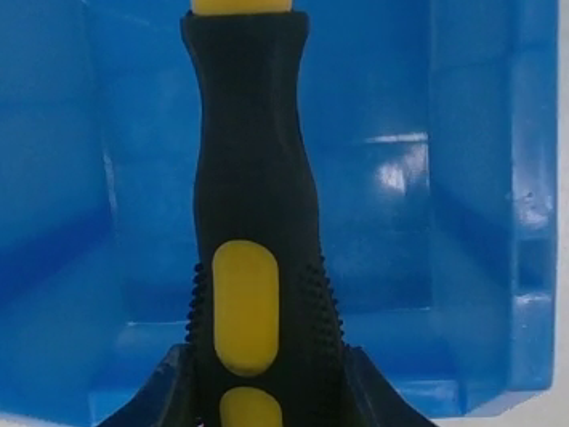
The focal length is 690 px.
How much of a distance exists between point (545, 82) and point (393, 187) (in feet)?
0.369

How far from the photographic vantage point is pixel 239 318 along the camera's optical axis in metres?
0.120

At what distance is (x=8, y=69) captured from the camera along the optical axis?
200 mm

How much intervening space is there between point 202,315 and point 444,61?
5.96 inches

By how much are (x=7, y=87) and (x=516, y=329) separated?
0.151 metres

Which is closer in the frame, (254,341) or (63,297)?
(254,341)

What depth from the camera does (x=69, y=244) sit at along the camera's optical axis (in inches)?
9.08

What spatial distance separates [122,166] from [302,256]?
161mm

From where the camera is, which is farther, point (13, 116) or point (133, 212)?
point (133, 212)

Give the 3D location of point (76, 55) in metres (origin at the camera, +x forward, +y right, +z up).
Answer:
(0.248, -0.073, 0.055)

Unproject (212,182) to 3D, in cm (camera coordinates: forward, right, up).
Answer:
(12.2, -1.3, 0.5)

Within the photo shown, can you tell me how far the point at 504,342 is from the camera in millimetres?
165

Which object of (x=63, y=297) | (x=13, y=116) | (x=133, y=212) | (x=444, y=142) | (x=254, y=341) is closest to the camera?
(x=254, y=341)

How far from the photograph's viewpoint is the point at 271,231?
12.0 cm

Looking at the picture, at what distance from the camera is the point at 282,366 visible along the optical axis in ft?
0.397

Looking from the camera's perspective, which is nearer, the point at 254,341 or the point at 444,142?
the point at 254,341

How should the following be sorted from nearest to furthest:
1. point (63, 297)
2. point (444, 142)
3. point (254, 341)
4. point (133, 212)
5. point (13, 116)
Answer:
point (254, 341) → point (13, 116) → point (63, 297) → point (444, 142) → point (133, 212)

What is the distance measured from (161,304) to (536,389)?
15.8 cm

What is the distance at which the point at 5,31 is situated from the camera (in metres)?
0.199

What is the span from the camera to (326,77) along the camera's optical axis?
0.260 m

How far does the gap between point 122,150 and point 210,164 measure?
15.3cm

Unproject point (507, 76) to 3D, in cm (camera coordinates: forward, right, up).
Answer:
(16.0, 5.0, 3.1)

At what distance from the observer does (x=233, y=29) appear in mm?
120
